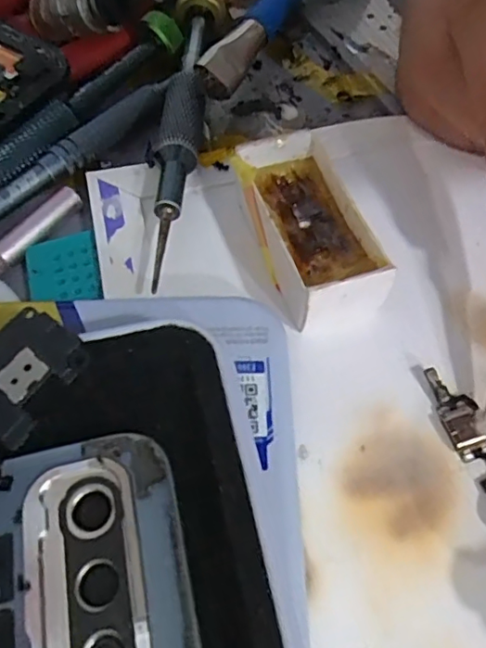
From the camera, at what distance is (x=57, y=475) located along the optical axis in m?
0.096

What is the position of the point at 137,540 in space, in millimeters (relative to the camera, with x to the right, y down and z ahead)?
(-17, 35, 91)

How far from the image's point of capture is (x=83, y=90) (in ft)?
0.550

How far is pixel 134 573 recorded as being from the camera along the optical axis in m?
0.089

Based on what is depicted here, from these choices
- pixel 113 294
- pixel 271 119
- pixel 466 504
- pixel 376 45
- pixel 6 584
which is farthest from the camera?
pixel 376 45

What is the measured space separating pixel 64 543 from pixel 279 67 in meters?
0.162

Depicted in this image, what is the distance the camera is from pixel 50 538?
0.091m

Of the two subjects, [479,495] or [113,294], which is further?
[113,294]

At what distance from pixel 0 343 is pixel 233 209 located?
75mm

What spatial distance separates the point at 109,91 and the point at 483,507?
6.10 inches

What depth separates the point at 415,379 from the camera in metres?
0.124

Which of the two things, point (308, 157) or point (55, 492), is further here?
point (308, 157)

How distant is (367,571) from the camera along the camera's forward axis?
0.345ft

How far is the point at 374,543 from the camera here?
107 mm

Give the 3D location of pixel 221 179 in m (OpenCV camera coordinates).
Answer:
(-0.006, -0.041, 0.154)

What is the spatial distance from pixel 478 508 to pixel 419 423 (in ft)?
0.062

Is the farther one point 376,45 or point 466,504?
point 376,45

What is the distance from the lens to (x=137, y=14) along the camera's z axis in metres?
0.177

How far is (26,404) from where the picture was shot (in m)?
0.092

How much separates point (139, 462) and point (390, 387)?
0.058m

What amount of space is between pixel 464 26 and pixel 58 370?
11.9 centimetres

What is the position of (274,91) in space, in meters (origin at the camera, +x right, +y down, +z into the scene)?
(0.011, -0.078, 0.181)

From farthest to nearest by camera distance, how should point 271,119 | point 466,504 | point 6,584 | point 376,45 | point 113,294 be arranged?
1. point 376,45
2. point 271,119
3. point 113,294
4. point 466,504
5. point 6,584
